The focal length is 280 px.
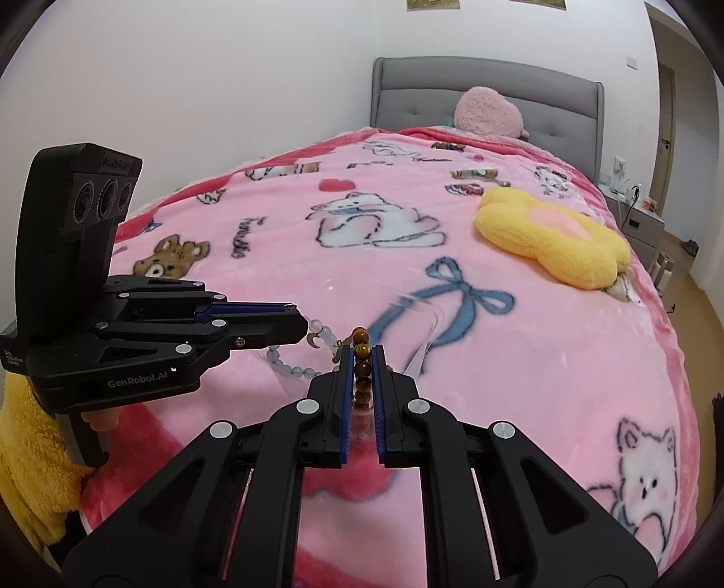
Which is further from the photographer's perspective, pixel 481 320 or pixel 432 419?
pixel 481 320

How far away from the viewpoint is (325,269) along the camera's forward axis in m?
0.346

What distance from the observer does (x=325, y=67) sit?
1.233 m

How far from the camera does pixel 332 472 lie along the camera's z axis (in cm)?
15.1

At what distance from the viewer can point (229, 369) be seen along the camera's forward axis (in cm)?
22.2

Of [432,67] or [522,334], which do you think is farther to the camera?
[432,67]

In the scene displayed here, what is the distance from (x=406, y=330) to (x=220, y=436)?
0.706 ft

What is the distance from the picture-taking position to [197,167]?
0.903 meters

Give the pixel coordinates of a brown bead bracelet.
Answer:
(361, 368)

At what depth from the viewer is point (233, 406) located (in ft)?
0.625

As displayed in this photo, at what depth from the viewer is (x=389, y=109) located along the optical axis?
164.8 centimetres

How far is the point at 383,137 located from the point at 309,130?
0.412m

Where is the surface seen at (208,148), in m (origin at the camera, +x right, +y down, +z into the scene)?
(-0.615, -0.564, 0.913)

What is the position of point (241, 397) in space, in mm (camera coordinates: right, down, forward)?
(-95, 90, 199)

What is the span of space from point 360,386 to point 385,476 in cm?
8.8

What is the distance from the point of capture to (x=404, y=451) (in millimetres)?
67

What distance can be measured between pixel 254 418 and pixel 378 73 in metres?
2.154

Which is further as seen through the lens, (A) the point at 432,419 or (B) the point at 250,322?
(B) the point at 250,322
